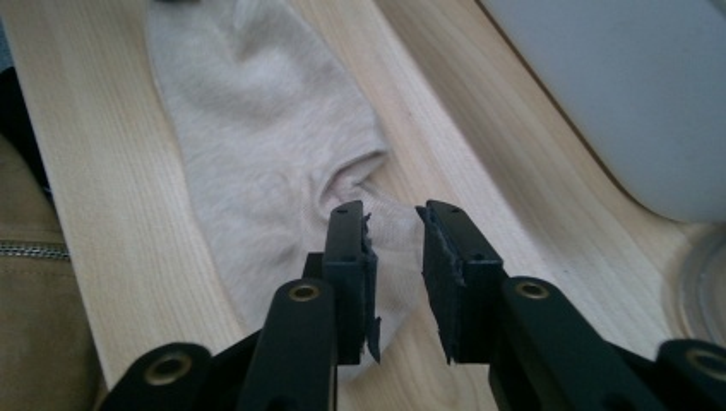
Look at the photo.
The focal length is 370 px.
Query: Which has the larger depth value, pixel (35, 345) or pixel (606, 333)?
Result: Pixel (35, 345).
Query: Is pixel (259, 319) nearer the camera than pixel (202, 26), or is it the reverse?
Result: Pixel (259, 319).
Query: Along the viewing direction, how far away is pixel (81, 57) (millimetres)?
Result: 185 millimeters.
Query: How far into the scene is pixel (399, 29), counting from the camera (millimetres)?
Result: 183 millimeters.
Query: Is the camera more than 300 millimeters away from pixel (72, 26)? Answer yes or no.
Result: No.
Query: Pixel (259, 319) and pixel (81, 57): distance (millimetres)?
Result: 160 millimeters.
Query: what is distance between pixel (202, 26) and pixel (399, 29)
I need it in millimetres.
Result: 99 millimeters.
